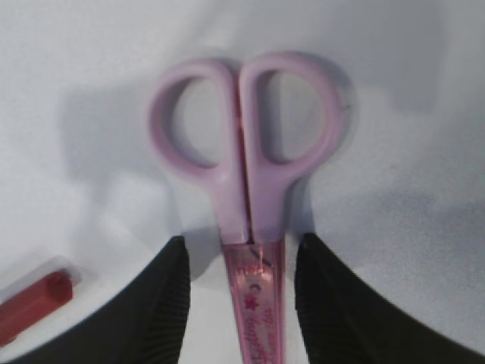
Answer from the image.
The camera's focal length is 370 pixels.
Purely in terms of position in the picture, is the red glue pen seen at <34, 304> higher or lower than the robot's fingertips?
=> lower
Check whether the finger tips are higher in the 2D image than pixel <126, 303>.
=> yes
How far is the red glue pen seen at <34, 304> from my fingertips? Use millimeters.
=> roughly 69 millimeters
